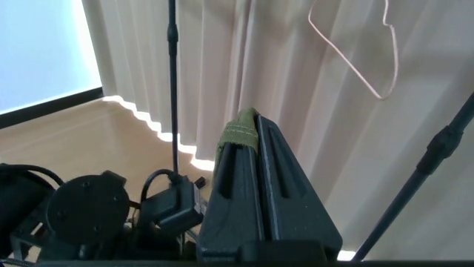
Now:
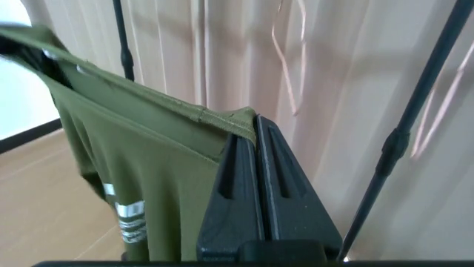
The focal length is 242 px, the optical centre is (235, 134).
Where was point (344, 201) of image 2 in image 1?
[367, 203]
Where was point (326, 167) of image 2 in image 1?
[354, 166]
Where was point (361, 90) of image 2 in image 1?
[404, 90]
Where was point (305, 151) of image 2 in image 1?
[334, 147]
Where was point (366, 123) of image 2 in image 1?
[405, 125]
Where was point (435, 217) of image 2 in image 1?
[465, 233]
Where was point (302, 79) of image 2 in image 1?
[343, 73]
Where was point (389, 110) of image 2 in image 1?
[432, 113]
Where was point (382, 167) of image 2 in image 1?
[425, 165]
